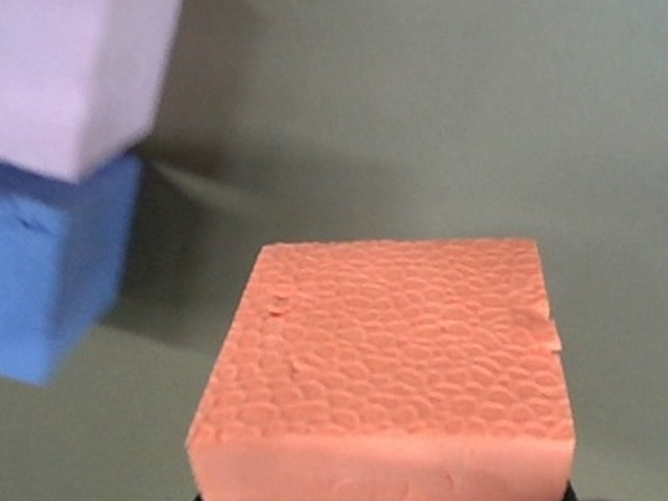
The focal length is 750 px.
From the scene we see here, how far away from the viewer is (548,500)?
0.12m

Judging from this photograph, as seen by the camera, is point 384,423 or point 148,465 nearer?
point 384,423

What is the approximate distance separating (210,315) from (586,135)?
154mm

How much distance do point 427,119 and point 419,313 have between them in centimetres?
12.7

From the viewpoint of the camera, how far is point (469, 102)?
0.807 ft

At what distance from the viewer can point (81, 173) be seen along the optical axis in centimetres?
21.7

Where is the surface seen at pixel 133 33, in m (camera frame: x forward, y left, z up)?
(0.218, 0.057, 0.062)

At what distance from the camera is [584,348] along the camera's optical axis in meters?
0.28

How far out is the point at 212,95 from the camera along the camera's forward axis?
0.26 m

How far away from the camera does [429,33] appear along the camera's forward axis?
238 millimetres

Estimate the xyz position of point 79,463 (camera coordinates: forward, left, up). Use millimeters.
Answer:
(330, 102, -86)

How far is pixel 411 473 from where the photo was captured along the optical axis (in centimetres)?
11.5

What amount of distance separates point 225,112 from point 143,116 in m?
0.03

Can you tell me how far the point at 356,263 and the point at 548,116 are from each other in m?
0.12

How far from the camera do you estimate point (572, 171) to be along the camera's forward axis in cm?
25.1

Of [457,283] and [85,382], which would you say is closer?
[457,283]

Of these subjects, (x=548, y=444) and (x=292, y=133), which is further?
(x=292, y=133)
